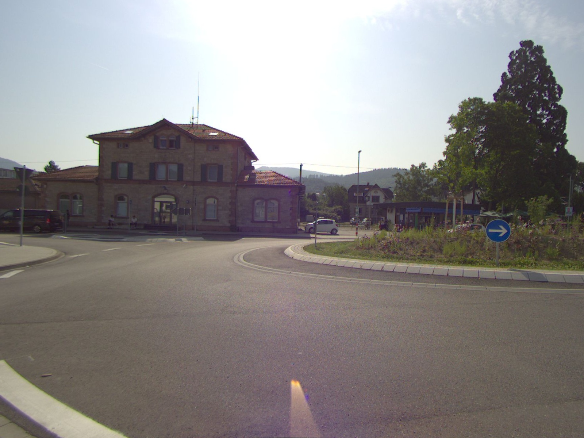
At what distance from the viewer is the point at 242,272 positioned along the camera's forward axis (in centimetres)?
996

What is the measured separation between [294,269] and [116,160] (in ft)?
103

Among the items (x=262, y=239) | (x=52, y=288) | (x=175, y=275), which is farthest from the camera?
(x=262, y=239)

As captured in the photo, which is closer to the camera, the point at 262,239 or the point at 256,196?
the point at 262,239

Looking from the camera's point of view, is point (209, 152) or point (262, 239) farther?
point (209, 152)

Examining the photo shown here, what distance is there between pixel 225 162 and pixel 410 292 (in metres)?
30.2

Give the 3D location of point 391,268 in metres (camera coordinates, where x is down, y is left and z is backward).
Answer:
(1.29, -2.72, -9.82)

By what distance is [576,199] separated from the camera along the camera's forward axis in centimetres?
6347

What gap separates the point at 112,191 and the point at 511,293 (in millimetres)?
36434

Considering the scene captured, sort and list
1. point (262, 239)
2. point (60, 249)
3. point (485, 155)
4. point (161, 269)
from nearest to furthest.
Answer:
point (161, 269), point (60, 249), point (262, 239), point (485, 155)

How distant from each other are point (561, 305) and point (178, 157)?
33922 mm

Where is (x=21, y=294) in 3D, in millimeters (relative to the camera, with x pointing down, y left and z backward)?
(1513, 5609, -7419)

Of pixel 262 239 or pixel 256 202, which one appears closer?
pixel 262 239

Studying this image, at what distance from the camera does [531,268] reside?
8716 millimetres

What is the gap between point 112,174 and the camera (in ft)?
117

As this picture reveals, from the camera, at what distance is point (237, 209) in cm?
3556

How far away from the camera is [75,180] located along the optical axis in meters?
35.9

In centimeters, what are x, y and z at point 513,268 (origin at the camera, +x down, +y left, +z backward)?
(115, -539, -878)

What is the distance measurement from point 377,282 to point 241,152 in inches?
1292

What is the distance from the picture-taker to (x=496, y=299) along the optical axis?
660 cm

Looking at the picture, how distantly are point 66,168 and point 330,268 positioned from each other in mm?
37513

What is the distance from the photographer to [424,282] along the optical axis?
800 cm

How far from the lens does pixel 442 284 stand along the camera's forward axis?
788 centimetres
